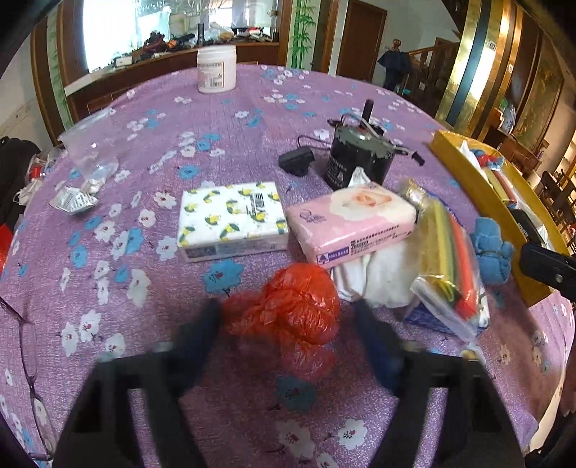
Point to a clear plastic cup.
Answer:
(90,151)

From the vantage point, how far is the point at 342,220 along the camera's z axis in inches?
5.10

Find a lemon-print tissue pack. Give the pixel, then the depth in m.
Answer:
(230, 219), 0.140 m

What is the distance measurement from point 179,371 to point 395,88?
374.1 centimetres

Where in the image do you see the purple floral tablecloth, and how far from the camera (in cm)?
[150, 327], 11.3 cm

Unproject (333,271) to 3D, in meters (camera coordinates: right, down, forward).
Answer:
(0.030, 0.018, 0.139)

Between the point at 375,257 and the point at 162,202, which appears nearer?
the point at 375,257

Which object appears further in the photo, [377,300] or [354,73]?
[354,73]

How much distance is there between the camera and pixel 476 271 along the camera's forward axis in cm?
10.6

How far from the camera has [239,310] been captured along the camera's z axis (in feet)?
0.348

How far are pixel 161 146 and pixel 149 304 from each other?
0.214 m

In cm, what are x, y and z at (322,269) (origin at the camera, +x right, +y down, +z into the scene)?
(1.9, 1.5, 12.1)

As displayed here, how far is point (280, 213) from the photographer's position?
0.485 feet

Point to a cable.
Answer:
(318, 140)

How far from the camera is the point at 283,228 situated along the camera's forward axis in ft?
0.461

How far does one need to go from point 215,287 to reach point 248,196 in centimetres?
6.7

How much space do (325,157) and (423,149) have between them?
0.214m

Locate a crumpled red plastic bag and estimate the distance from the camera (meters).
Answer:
(288,316), 0.100 meters

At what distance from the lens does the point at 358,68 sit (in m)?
3.531

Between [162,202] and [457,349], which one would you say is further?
[162,202]

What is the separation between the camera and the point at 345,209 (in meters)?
0.137

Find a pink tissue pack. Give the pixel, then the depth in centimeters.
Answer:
(352,223), 12.6 centimeters

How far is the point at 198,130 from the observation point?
26.2 centimetres
